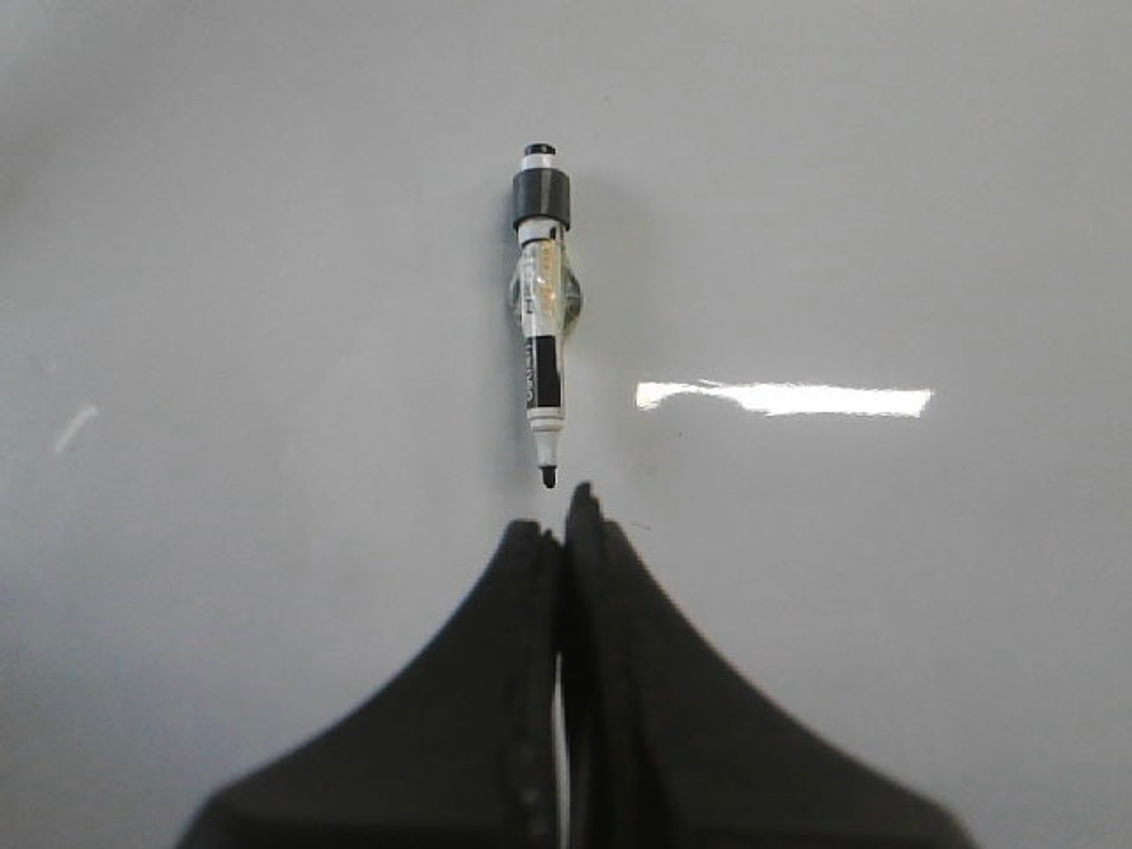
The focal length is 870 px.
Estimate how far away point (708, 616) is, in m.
0.351
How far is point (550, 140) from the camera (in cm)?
37.4
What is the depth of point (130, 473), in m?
0.362
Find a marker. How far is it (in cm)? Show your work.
Location: (543, 287)
Edges: (545, 144), (545, 485)
Size in the image = 485 - 144 = 341 px
Physical size ~ 13.7 cm
Distance from the camera = focal length * physical size / size in the image = 870 * 13.7 / 341 = 35.0 cm
